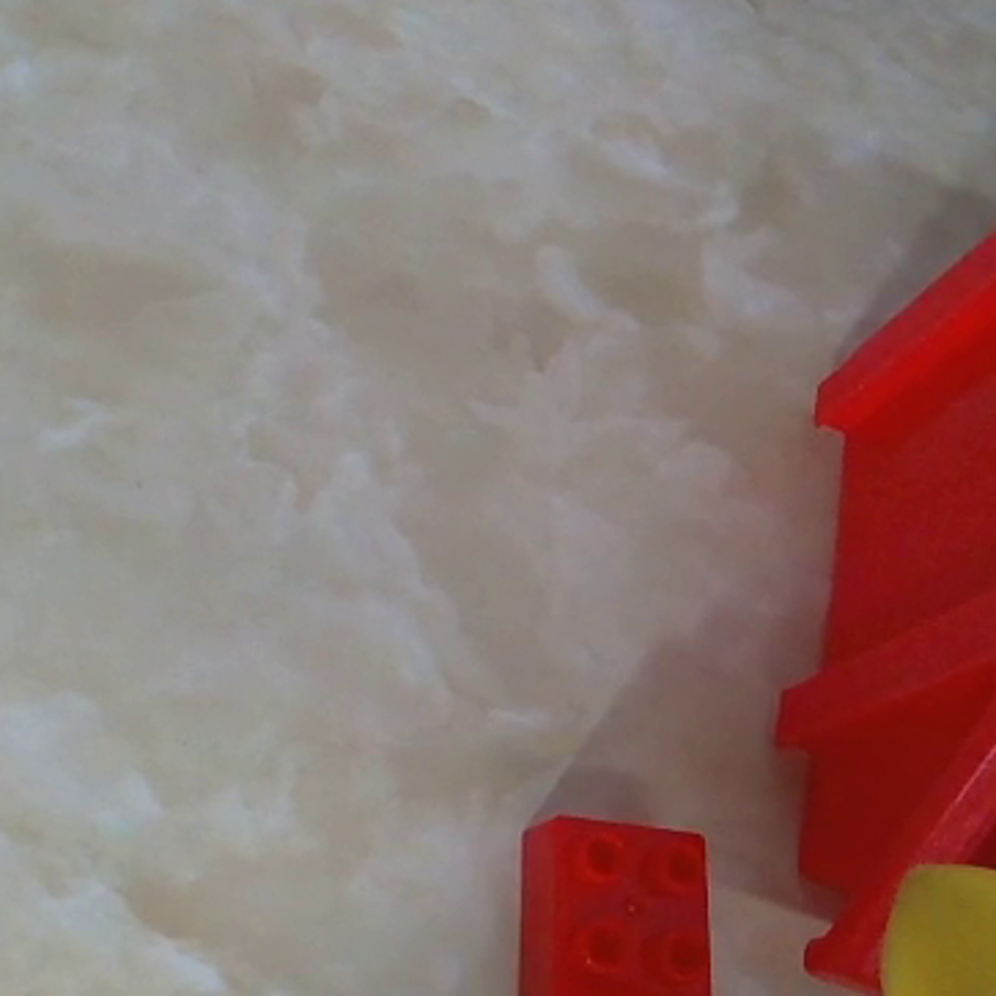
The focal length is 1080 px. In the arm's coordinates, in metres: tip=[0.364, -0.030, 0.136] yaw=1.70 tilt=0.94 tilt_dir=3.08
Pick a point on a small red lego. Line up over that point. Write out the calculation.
Small red lego: at (613, 923)
Going straight down, the gripper lands at: (186, 992)
Offset right in the picture ~ 0.076 m
Offset up in the picture ~ 0.012 m
Picture right, in the arm's axes = (cos(yaw), sin(yaw)) = (cos(1.70), sin(1.70)) = (-0.129, 0.992)
Picture up, in the arm's axes = (-sin(yaw), cos(yaw)) = (-0.992, -0.129)
Move = offset right * picture right + offset up * picture up = 0.076 * (-0.129, 0.992) + 0.012 * (-0.992, -0.129) = (-0.022, 0.074) m
Target = tip + move = (0.364, -0.030) + (-0.022, 0.074) = (0.342, 0.044) m
Length of the move = sqrt((-0.022)**2 + 0.074**2) = 0.077 m
Lined up to begin with (within 0.02 m)? 0.077 >= 0.02, so no
